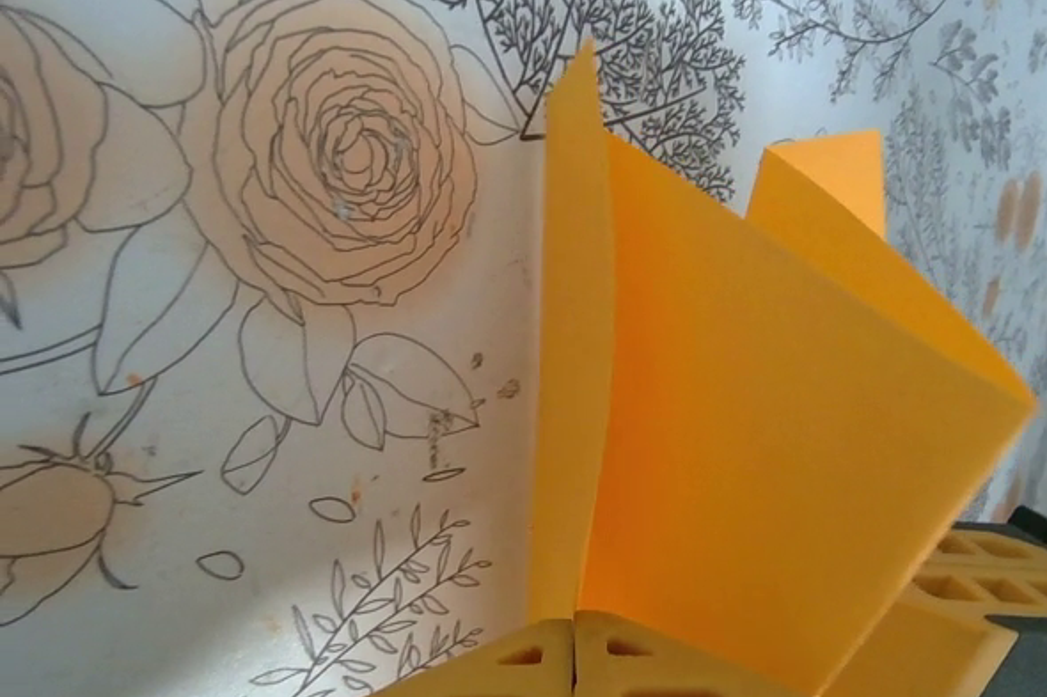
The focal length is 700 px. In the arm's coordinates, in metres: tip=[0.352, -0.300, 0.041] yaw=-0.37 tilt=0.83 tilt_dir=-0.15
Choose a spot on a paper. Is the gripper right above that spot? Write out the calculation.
Paper: pixel (810, 415)
Spot straight below the gripper: (438, 571)
Gap right in the image ≈ 0.024 m
Gap up in the image ≈ 0.031 m
Image right, in the arm's axes = (cos(yaw), sin(yaw)) = (cos(-0.37), sin(-0.37)) = (0.932, -0.362)
Image up, in the arm's axes = (-sin(yaw), cos(yaw)) = (0.362, 0.932)
Move = gap right × image right + gap up × image up = 0.024 × (0.932, -0.362) + 0.031 × (0.362, 0.932) = (0.034, 0.020) m
Target = tip + move = (0.352, -0.300) + (0.034, 0.020) = (0.386, -0.280) m
Distance to move = √(0.034² + 0.020²) = 0.039 m
Lined up (within 0.02 m)? 0.039 ≥ 0.02, so no
